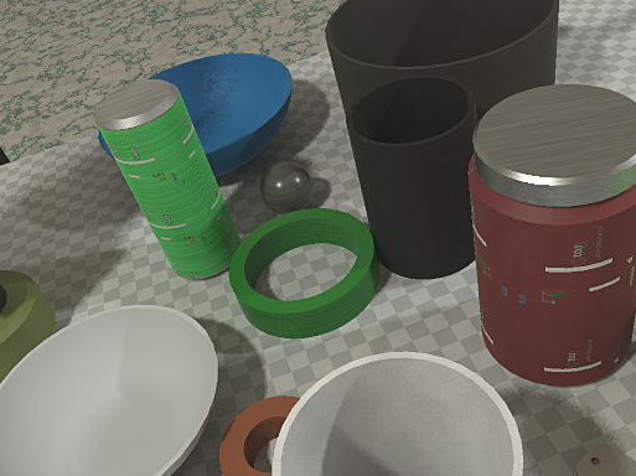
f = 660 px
How far away from the viewer does the surface at x=414, y=453 sit, in centimetres? Number only.
28.6
The surface at x=300, y=216 and the mug at x=417, y=174: which of them is farther from the lens?
surface at x=300, y=216
How far back from the lens is the surface at x=156, y=424, in centimetres? Number only.
38.2
Tell which is farther away: the surface at x=316, y=65 or the surface at x=551, y=317.
surface at x=316, y=65
Report the point-to-point distance between the surface at x=226, y=443 and the mug at x=417, y=174. (in centimetres) Number only.
17.8
Let me check the distance from the surface at x=551, y=317 to the surface at x=300, y=216. (in centimetres) Number only.
20.4
Need to know if the surface at x=226, y=443 is further from the camera than the surface at x=202, y=81. Answer yes or no.
No.
